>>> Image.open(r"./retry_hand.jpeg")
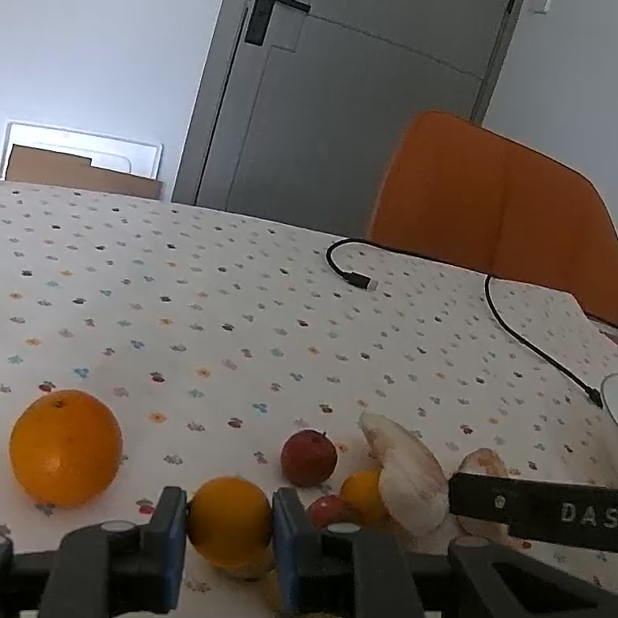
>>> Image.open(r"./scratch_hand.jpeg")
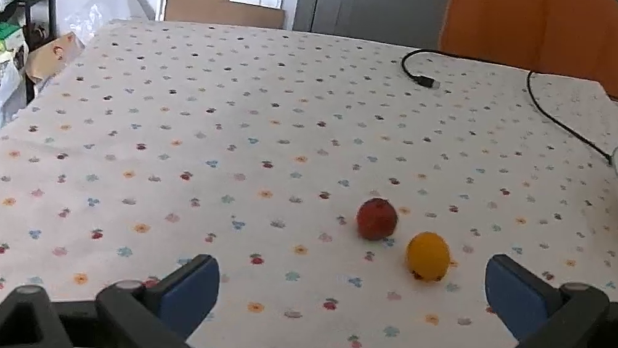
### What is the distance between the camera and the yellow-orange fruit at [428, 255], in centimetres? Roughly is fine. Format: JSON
{"estimate_cm": 24}

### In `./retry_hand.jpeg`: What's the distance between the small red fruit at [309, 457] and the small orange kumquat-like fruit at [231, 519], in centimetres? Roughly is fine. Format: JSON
{"estimate_cm": 11}

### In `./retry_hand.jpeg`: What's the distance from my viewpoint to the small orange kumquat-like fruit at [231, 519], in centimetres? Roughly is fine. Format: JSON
{"estimate_cm": 14}

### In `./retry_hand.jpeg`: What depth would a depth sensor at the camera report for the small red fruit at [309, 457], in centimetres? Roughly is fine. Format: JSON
{"estimate_cm": 25}

